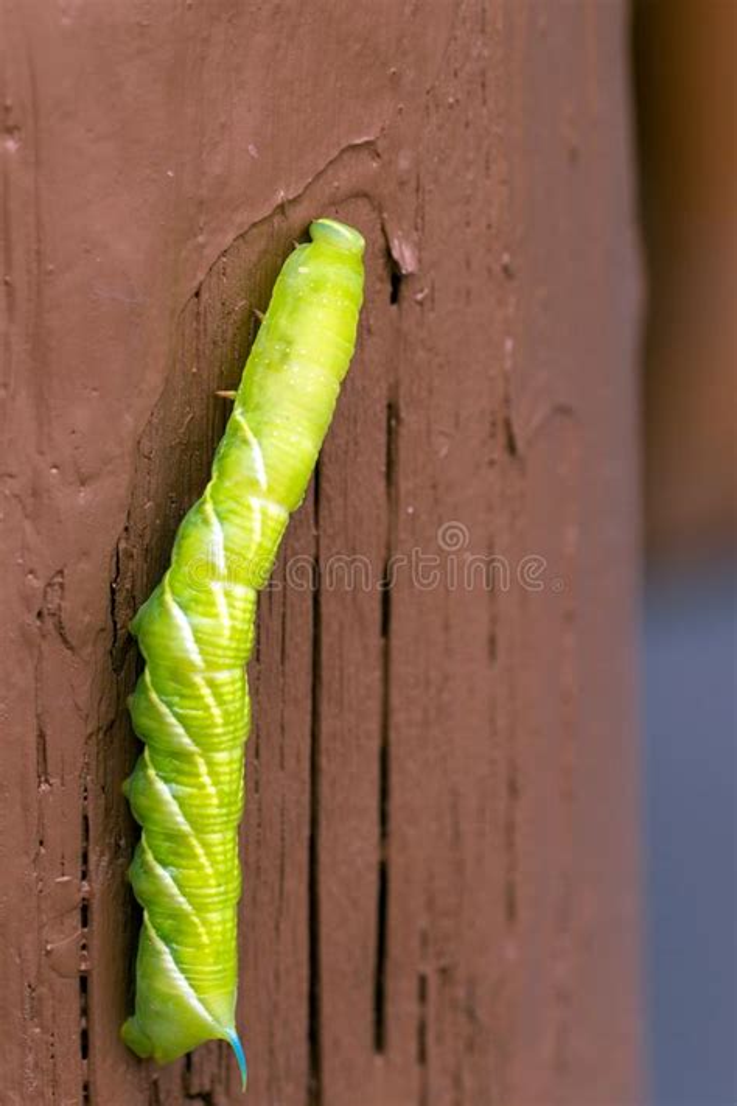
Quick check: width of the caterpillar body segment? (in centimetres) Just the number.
1.0
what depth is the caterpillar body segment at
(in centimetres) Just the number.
19.2
